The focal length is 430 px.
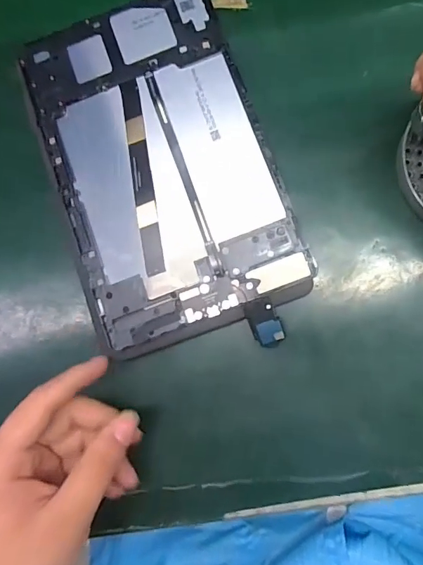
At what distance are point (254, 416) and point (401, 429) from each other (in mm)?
102

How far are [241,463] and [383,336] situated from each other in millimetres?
134

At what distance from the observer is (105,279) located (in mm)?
306

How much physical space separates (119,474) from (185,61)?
28.4 centimetres

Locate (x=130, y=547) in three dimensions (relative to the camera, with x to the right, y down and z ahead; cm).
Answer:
(-7.0, 23.6, 41.6)

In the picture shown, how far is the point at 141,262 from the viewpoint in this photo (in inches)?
12.00

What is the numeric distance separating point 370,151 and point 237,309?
15.4 centimetres

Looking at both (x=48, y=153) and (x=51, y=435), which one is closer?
(x=51, y=435)

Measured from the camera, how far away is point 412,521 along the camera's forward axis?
401mm

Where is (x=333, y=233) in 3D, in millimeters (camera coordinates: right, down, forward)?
(90, -36, 306)

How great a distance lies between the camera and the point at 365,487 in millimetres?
297

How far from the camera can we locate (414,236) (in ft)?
0.97

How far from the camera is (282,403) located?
1.024 feet

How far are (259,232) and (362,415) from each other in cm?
14.7

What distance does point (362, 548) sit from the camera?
35.6cm

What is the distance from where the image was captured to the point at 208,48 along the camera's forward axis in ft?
0.98

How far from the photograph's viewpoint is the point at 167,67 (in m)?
0.30

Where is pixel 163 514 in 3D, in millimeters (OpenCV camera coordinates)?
(-32, 159, 317)

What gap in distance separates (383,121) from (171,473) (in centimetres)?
29.7
